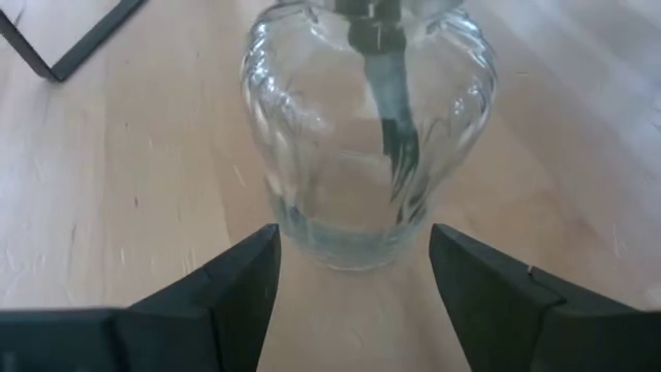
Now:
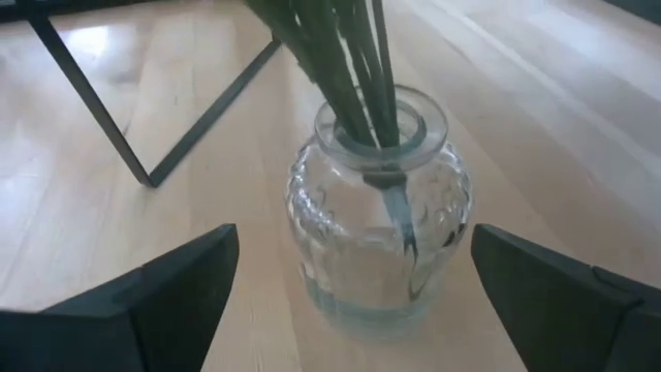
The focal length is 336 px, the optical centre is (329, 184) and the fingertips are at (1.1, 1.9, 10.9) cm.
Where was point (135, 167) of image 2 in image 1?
[32, 59]
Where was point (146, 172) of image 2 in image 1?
[47, 64]
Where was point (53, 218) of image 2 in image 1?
out of view
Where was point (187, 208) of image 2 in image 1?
[102, 105]
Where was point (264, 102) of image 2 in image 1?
out of view
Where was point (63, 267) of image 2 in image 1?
out of view
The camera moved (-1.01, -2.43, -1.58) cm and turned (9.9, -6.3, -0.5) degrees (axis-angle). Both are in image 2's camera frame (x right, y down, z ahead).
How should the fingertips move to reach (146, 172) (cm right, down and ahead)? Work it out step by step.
In image 1: (47, 64)
Lens distortion: small
With the camera's turn undone = (47, 64) rotated by (-9.9, 6.3, 0.5) degrees = (116, 131)
Shift in y = 131 - 172 = -41 px
Pixels from centre = 131 - 184 = -53 px
Depth = (focal length × move down - pixels from centre × move ahead) / shift = (336 × (-2.43) - (-53) × (-1.58)) / (-41) = (-816.48 - 83.74) / (-41) = -900.22 / (-41) = 22.0 cm
Right of the camera = (x - centre x) × depth / focal length = (146 - 329) × 22.0 / 336 = -12.0 cm
Down from the camera = (y - centre y) × depth / focal length = (172 - 184) × 22.0 / 336 = -0.8 cm
From the fingertips = (right, down, depth) - fingertips = (-12.0, -0.8, 22.0) - (1.1, 1.9, 10.9) = (-13.1, -2.7, 11.1) cm
Is that point where the fingertips would close? no
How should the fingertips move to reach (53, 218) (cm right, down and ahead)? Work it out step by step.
In image 1: out of view, so can't triangulate
Depth by eye ≈ 19.7 cm
Right of the camera ≈ -16.5 cm
Down from the camera ≈ 2.0 cm
From the fingertips = (right, down, depth) - fingertips = (-16.5, 2.0, 19.7) - (1.1, 1.9, 10.9) = (-17.6, 0.1, 8.8) cm
Is that point where the fingertips would close? no
